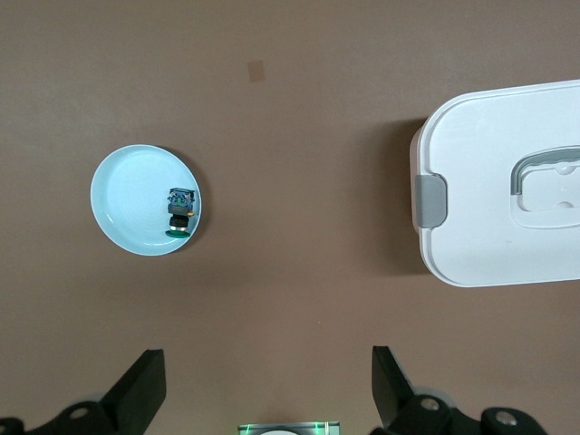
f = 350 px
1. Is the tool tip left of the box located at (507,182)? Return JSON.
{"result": true}
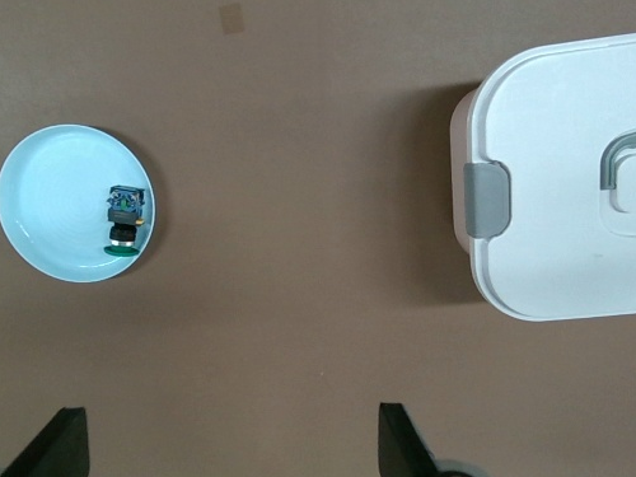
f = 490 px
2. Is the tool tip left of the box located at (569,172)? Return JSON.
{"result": true}
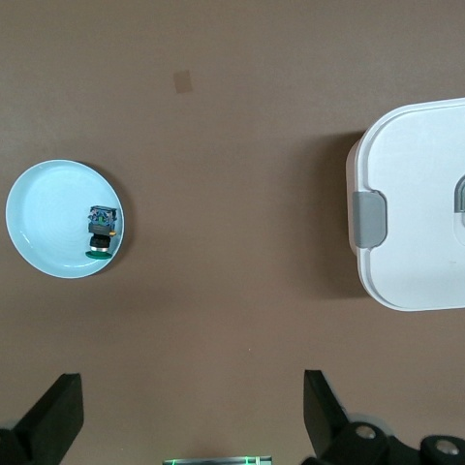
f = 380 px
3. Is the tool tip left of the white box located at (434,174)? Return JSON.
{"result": true}
